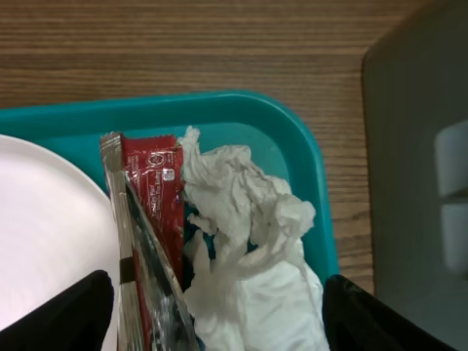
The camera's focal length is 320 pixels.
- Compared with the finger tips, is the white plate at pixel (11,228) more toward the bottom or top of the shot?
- The white plate at pixel (11,228) is closer to the top edge than the finger tips.
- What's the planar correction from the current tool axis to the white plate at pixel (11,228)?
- Shift 11.2 centimetres left and 2.8 centimetres down.
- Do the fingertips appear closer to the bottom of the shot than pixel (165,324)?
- No.
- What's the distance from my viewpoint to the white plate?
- The camera is 17.1 centimetres from the white plate.
